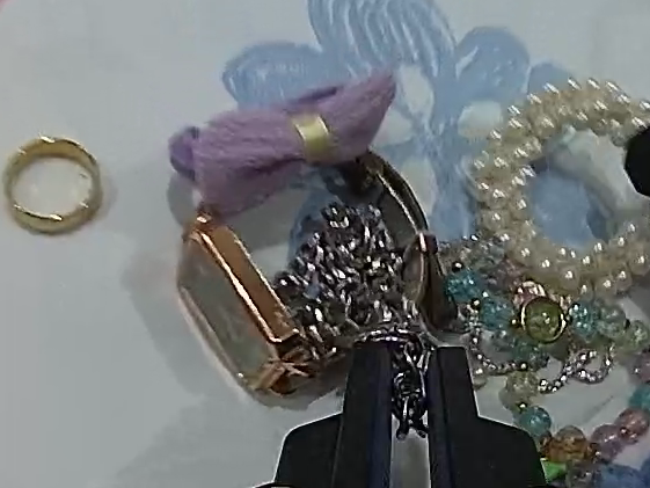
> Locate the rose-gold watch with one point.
236,311
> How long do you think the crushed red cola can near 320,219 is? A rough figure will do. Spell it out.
not in this picture
